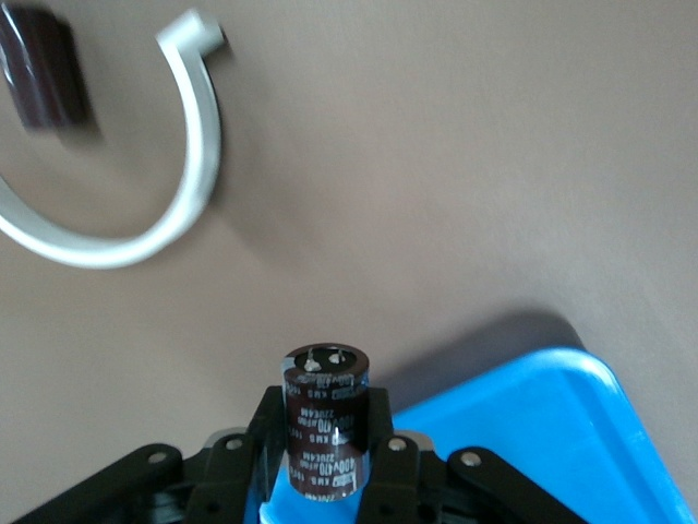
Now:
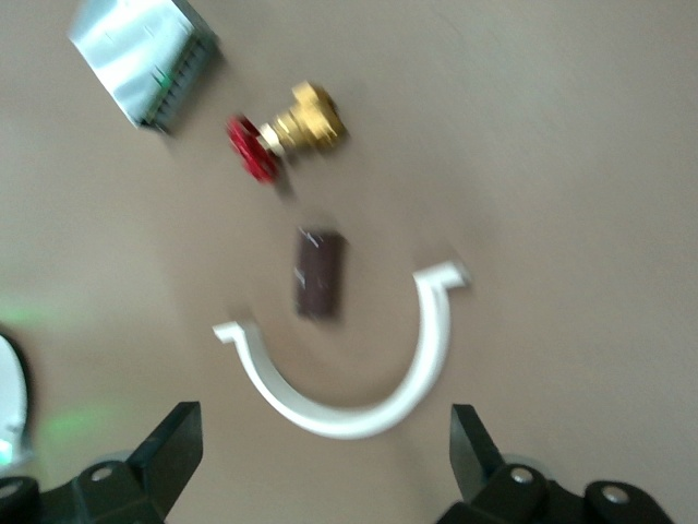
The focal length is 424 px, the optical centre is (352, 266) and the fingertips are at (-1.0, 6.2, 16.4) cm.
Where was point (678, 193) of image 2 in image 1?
out of view
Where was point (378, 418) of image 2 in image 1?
[154, 238]
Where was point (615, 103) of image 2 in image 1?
out of view
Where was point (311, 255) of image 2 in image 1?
[13, 42]
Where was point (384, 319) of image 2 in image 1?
[143, 118]
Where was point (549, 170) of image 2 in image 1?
out of view
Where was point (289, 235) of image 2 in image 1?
out of view
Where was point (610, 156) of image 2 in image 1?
out of view
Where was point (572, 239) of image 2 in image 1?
out of view
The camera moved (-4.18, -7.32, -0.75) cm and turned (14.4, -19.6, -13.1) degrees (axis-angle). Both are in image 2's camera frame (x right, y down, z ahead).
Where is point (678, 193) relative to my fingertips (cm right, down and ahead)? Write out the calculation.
In image 1: out of view, so can't triangulate
Estimated depth ≈ 21.7 cm
Right of the camera ≈ 16.9 cm
Down from the camera ≈ -3.8 cm
From the fingertips = (right, down, depth) − fingertips = (16.9, -3.8, 21.7) − (-1.0, 6.2, 16.4) = (17.9, -10.0, 5.3) cm
Would closing now pinch that exact spot? no
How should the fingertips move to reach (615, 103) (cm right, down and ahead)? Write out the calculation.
In image 1: out of view, so can't triangulate
Estimated depth ≈ 22.8 cm
Right of the camera ≈ 14.3 cm
Down from the camera ≈ -8.9 cm
From the fingertips = (right, down, depth) − fingertips = (14.3, -8.9, 22.8) − (-1.0, 6.2, 16.4) = (15.3, -15.1, 6.4) cm
Would closing now pinch that exact spot? no
